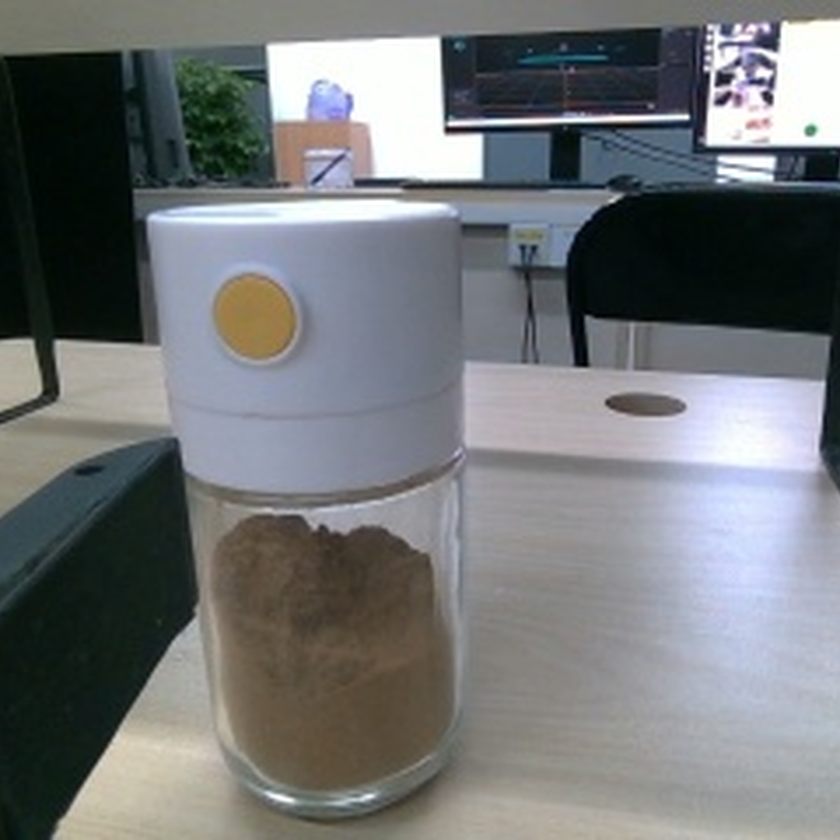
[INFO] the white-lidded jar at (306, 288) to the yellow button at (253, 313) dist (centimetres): 1
